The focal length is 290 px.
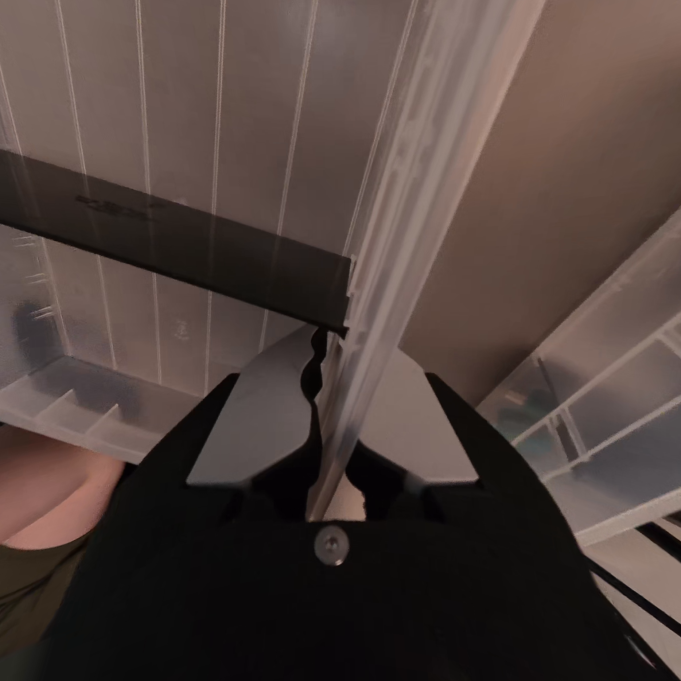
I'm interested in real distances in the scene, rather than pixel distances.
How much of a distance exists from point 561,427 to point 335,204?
13.8 cm

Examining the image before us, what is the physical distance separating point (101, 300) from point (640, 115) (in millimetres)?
281

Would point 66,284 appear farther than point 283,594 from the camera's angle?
Yes

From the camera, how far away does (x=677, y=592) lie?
22.3cm

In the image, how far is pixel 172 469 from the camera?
6.6 cm

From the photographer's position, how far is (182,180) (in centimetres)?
15.1

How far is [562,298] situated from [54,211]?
8.64 inches

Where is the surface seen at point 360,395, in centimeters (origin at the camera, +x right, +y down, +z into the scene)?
(0.5, 1.3, 7.1)

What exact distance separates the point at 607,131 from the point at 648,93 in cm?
1.3

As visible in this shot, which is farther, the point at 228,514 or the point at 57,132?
the point at 57,132

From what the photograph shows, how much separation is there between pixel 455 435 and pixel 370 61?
0.142m

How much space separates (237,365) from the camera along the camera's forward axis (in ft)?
0.652

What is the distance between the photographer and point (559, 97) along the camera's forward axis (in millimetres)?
110

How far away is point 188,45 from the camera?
0.410 ft

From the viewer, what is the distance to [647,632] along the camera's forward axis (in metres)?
0.242

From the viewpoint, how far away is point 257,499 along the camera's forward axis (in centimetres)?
6.0

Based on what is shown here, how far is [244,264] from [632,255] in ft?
0.535

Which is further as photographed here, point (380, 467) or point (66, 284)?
point (66, 284)

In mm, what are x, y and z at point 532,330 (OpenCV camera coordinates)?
(101, -5, 157)

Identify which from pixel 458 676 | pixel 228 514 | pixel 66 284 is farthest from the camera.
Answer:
pixel 66 284

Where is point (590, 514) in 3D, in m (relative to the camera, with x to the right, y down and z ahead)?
(0.069, 0.048, 0.082)

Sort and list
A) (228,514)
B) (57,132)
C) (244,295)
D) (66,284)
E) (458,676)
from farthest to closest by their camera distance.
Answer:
(66,284) → (57,132) → (244,295) → (228,514) → (458,676)

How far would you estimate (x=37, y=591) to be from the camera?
305 mm
